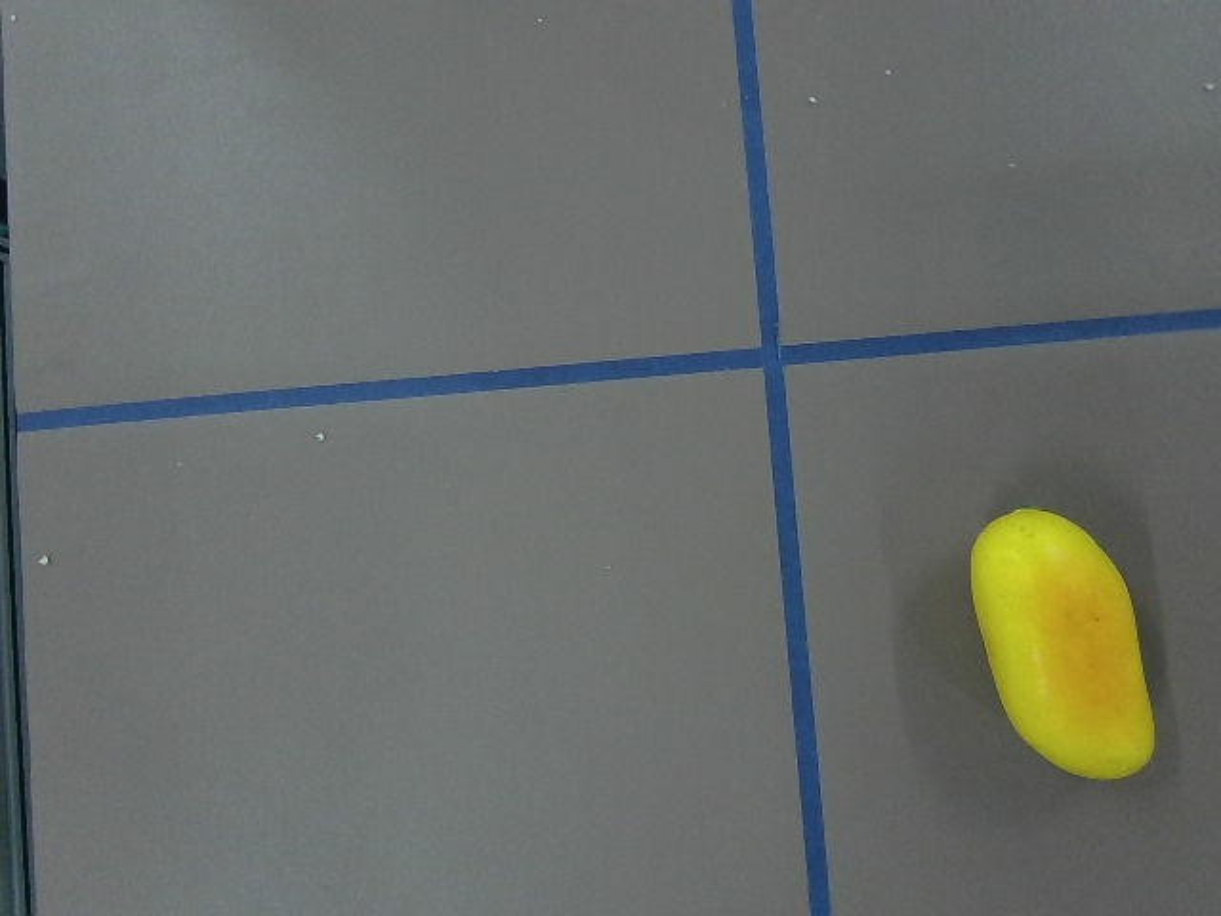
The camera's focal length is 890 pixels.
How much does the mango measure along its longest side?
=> 4.5 in
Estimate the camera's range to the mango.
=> 14.3 in
